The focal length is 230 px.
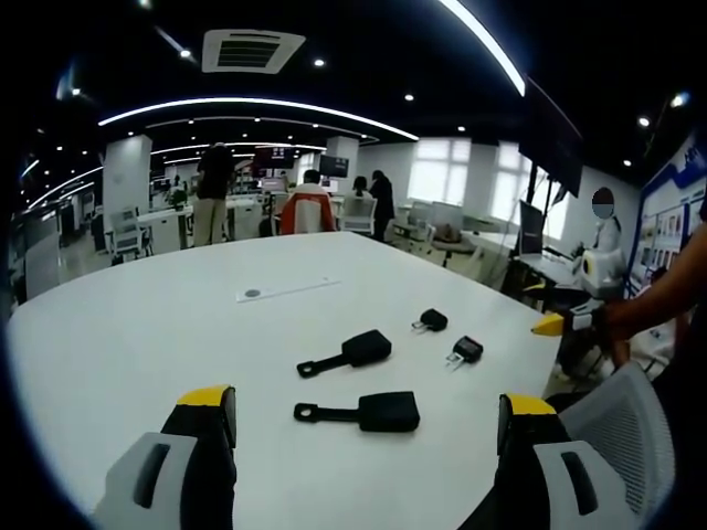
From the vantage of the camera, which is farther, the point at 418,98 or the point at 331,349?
the point at 418,98

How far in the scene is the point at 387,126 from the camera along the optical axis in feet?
15.73

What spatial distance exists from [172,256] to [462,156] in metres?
5.72

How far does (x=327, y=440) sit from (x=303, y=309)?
1.058 ft

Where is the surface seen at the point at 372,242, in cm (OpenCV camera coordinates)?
(5.0, -24.1, 125.4)

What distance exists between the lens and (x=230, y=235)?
9.265 ft

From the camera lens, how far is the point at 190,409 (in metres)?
0.07

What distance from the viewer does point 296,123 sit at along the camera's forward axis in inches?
194.80

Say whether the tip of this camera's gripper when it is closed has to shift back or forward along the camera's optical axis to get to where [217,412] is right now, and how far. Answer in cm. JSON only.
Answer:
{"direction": "back", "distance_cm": 4.5}

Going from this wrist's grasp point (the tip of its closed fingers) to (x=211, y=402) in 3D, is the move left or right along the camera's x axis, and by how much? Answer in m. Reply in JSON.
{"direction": "left", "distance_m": 0.067}

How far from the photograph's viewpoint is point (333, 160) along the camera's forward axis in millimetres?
4127

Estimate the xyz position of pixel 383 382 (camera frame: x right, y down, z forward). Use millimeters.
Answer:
(31, 146, 338)

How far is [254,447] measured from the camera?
20.3 cm

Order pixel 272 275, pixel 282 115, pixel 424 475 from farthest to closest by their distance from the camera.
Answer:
1. pixel 282 115
2. pixel 272 275
3. pixel 424 475

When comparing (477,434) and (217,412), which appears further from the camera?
(477,434)

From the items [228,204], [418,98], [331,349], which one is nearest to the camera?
[331,349]

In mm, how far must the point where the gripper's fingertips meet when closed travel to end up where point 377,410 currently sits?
170

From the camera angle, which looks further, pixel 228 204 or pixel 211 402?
pixel 228 204

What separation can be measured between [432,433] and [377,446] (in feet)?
0.25

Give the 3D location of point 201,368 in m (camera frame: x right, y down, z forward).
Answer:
(-0.260, 0.130, 0.296)

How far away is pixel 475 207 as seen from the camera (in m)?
4.60

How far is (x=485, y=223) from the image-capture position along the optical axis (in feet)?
13.61

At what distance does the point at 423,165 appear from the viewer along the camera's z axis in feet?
17.53

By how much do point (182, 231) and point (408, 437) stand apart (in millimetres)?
3363

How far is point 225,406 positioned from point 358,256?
89.7 centimetres

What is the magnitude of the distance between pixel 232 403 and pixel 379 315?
0.45 m

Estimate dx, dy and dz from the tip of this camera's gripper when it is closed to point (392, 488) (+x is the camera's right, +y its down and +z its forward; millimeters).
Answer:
(27, 155, 64)
